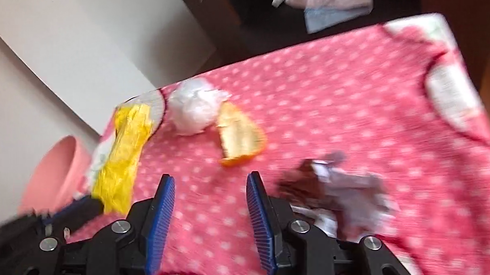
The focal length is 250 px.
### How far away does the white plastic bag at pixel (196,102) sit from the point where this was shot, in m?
0.250 meters

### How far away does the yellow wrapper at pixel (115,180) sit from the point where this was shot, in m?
0.183 meters

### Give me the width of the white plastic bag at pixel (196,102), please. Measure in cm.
5.7 centimeters

